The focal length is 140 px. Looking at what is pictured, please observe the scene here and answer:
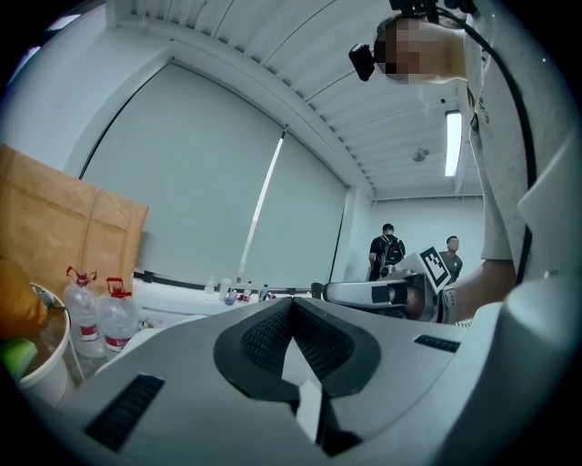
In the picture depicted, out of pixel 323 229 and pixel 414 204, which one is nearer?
pixel 323 229

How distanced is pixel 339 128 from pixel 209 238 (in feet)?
8.418

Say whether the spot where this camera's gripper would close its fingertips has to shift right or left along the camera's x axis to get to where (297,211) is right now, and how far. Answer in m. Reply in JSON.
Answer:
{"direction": "right", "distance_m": 0.088}

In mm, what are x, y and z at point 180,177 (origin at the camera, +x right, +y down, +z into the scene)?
(-1053, -500, 1053)

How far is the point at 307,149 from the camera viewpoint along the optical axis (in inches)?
83.76

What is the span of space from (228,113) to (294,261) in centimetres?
215.8

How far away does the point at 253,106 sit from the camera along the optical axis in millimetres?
1463

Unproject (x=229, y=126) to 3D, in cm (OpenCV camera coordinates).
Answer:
(-72.4, -121.6, 131.0)

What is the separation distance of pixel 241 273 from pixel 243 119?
1890 millimetres

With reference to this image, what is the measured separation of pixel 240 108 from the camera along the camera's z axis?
135.9 centimetres

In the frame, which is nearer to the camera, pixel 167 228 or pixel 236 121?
pixel 167 228

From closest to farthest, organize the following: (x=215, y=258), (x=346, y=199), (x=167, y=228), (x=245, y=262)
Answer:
(x=167, y=228) < (x=215, y=258) < (x=245, y=262) < (x=346, y=199)

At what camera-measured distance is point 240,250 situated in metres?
1.477

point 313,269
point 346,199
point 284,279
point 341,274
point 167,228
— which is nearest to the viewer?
point 167,228

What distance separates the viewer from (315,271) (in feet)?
7.559

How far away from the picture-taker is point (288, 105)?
4.980ft

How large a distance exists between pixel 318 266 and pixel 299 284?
0.507m

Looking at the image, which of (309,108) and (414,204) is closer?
(309,108)

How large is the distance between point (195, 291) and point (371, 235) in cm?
386.9

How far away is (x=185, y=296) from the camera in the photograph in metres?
0.978

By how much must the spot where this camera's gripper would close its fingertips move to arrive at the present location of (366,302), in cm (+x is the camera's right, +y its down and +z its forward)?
(8.5, 3.5, 3.5)

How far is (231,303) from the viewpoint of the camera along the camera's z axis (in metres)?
1.153

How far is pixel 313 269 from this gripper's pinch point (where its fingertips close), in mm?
2280

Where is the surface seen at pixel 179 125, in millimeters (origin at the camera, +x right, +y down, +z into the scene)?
(-1141, -1077, 960)

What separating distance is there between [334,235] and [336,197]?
78.8 cm

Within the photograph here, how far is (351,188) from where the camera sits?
9.609 feet

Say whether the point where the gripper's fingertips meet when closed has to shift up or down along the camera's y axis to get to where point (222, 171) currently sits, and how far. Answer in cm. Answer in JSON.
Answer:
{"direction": "up", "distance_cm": 68.4}
